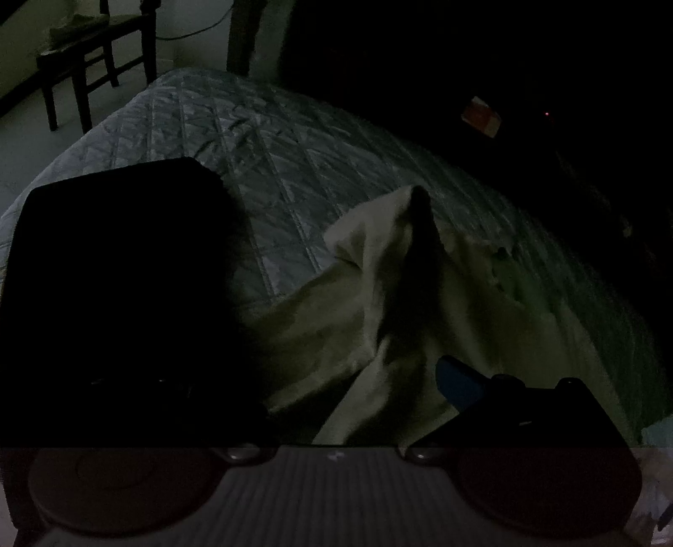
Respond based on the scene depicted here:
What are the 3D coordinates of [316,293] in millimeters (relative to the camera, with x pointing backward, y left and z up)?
(-275, 15, -15)

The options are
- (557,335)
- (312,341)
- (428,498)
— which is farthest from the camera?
(557,335)

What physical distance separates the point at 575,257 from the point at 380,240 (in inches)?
16.21

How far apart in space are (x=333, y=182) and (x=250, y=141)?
0.123 m

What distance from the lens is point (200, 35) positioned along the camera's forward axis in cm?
69.6

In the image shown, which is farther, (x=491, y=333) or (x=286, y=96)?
(x=286, y=96)

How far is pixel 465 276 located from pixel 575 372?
0.214 metres

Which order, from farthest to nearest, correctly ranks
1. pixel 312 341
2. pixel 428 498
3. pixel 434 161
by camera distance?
pixel 434 161, pixel 312 341, pixel 428 498

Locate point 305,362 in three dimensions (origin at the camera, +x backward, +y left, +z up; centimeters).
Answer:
(-24.1, 2.3, -7.0)

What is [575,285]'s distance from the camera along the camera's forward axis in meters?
0.375

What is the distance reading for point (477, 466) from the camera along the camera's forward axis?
5.1cm

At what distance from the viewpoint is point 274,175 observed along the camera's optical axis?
33.6 centimetres

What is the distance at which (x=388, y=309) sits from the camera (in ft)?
0.844

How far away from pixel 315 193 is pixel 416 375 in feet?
0.721

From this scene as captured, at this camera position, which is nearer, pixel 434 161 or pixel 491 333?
pixel 491 333

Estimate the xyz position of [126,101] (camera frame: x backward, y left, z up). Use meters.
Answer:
(-0.859, 0.815, 0.691)

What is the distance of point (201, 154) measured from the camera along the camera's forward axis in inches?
12.98

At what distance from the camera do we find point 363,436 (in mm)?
219

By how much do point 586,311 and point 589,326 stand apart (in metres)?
0.025

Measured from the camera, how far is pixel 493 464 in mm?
51

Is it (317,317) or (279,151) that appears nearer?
(317,317)

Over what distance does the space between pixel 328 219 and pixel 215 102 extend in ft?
0.893

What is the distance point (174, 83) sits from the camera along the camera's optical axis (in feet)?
1.307
